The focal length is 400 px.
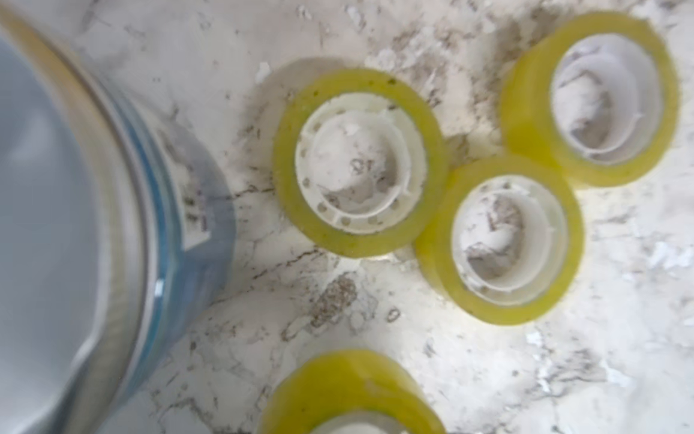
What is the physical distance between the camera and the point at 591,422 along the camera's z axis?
5.47 inches

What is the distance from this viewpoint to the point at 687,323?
0.469 feet

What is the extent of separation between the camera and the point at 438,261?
111 mm

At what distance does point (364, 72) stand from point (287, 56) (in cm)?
2.9

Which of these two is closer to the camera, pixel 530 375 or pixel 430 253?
pixel 430 253

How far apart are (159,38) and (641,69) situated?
143mm

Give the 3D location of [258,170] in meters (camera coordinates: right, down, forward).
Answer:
(-0.027, -0.013, 0.122)

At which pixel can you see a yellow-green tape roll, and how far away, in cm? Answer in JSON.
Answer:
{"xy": [347, 389], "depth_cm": 7.7}

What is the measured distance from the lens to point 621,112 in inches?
5.14

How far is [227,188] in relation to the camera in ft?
0.389

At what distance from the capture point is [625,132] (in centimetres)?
12.5

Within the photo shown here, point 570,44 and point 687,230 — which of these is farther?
point 687,230

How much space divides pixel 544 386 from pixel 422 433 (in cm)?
8.0

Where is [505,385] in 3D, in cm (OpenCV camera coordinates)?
(5.3, 5.3, 13.4)

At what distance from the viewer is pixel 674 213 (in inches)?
5.56

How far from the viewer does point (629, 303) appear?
0.140 m
